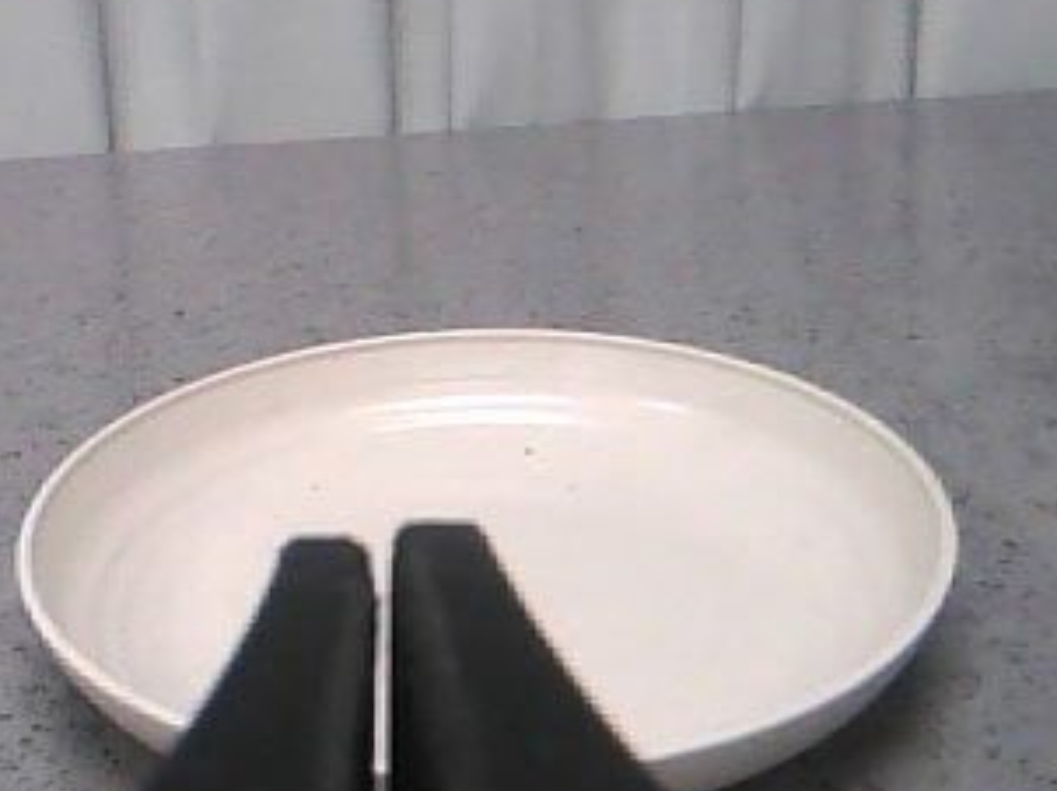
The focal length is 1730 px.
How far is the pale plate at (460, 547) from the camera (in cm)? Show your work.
Physical size: about 19.4 cm
Endpoints: (28, 510), (945, 590)
Size in the image = sqrt((945 - 28)^2 + (590 - 510)^2) = 920 px
Distance from the camera = focal length * physical size / size in the image = 1730 * 19.4 / 920 = 36.5 cm
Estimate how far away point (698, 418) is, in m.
0.44
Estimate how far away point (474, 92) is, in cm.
79.7
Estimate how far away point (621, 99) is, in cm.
81.2
